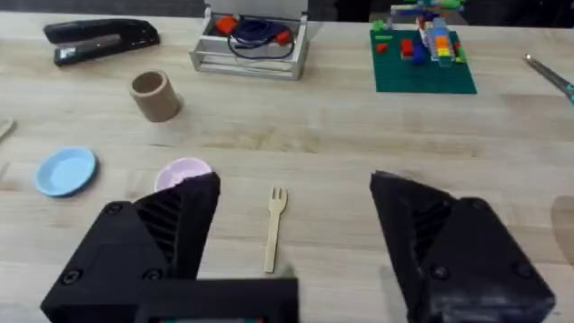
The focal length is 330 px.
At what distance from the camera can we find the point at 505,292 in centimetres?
9.9

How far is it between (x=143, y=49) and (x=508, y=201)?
642mm

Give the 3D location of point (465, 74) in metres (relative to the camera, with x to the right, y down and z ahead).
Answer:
(0.302, -0.148, 0.554)

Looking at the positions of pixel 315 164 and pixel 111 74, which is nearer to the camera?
pixel 315 164

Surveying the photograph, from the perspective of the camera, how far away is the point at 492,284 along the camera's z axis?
0.102m

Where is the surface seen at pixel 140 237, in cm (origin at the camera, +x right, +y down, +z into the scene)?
(-5.5, 2.8, 12.6)

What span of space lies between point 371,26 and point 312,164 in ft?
1.102

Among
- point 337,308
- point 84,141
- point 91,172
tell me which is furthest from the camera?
point 84,141

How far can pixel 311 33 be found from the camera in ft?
2.064

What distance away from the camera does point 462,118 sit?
1.654 feet

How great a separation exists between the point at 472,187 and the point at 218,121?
1.237 feet

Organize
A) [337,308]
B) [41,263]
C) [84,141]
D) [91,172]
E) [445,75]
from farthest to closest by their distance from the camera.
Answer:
1. [445,75]
2. [84,141]
3. [91,172]
4. [41,263]
5. [337,308]

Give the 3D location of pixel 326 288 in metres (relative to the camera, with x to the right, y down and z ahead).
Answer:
(0.045, 0.146, 0.381)

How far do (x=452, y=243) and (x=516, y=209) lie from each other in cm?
38.7

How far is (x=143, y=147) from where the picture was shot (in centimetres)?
49.6

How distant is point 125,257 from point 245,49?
0.484m

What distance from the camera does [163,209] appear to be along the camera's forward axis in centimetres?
14.7

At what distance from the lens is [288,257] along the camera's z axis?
40.2 cm

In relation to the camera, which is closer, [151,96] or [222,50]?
[151,96]

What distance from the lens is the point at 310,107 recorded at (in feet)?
1.732

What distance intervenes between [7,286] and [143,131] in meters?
0.250

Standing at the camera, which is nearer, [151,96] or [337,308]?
[337,308]

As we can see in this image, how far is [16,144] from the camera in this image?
509 mm
